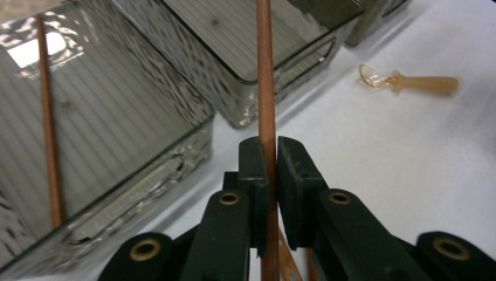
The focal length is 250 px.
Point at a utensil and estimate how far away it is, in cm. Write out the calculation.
Location: (441, 84)
Endpoints: (360, 75), (455, 89)
Apparent size = √((455 - 360)² + (89 - 75)²) = 96 px
True size ≈ 11.1 cm
Depth = focal length × true size / apparent size = 250 × 11.1 / 96 = 28.9 cm
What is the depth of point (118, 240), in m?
0.196
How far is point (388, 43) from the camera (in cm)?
33.1
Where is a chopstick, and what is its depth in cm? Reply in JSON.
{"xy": [57, 208], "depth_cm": 19.6}
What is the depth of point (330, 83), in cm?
28.9
